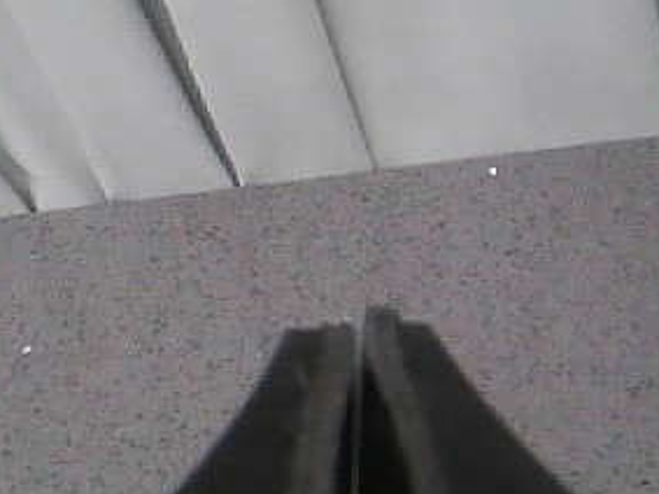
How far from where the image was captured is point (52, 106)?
0.69 meters

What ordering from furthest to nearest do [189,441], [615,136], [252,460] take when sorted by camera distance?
[615,136] > [189,441] > [252,460]

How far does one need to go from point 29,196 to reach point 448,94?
0.937 feet

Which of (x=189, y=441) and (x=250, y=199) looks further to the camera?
(x=250, y=199)

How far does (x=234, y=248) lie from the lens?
690 millimetres

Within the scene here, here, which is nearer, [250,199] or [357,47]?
[357,47]

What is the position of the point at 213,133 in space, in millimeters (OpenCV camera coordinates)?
(-73, -70, 709)

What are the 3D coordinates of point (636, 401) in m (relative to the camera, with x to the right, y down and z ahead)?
(0.148, 0.074, 0.557)

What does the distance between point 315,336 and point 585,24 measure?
0.55m

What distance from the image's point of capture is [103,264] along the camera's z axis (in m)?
0.70

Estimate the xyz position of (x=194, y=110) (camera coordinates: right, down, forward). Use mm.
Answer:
(-83, -84, 698)

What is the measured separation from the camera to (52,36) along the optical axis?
0.64 metres

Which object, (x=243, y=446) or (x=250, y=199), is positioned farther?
(x=250, y=199)

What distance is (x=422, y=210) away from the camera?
2.229 feet

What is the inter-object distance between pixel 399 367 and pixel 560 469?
1.488ft

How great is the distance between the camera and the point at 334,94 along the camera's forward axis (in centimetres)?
66.9

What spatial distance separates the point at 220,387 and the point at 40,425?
98 millimetres

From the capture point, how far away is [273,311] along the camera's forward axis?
0.65m

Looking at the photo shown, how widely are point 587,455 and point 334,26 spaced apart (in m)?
0.28

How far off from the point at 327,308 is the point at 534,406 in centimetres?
13.2

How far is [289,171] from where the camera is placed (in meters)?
0.72

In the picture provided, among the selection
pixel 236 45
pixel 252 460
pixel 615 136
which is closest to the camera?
pixel 252 460

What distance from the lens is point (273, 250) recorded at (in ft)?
2.24
